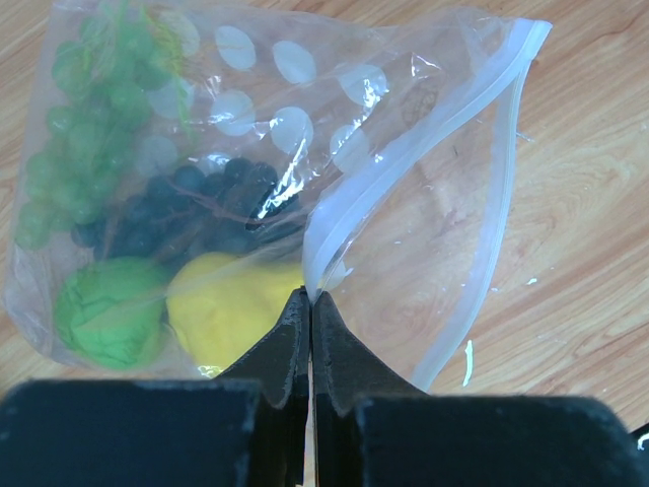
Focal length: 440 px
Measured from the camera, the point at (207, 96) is 27.1 cm away.
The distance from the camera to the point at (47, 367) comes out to 30.2 cm.
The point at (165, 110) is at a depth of 26.9 cm.
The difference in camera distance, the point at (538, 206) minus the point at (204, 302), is 5.9 cm.
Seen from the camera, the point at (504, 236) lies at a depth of 29.4 cm.
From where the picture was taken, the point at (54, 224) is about 27.7 cm away.
